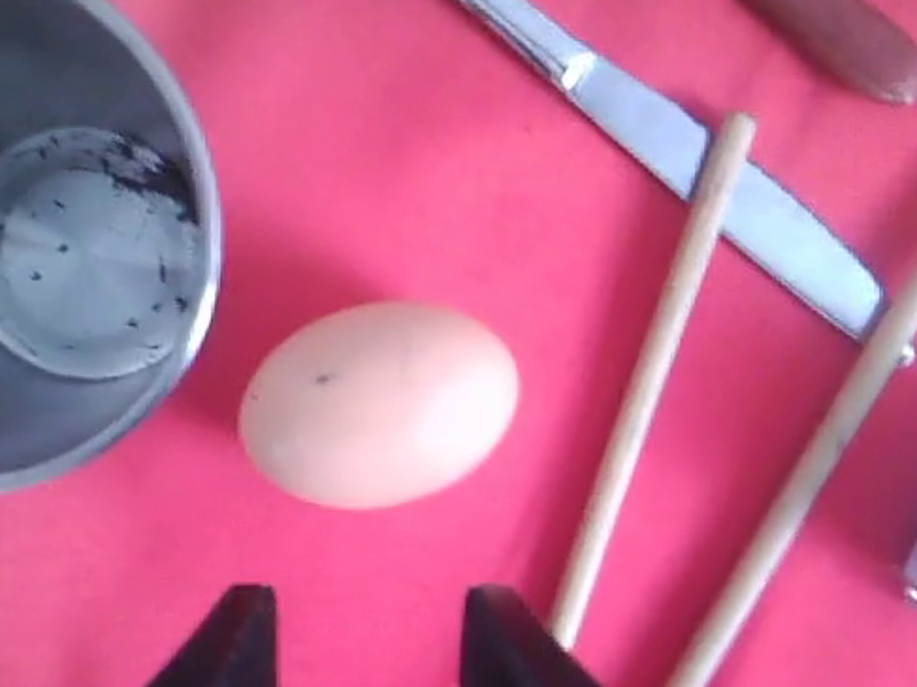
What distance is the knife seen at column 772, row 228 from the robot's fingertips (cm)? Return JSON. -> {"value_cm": 14.9}
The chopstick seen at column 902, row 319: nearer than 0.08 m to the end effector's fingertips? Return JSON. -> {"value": false}
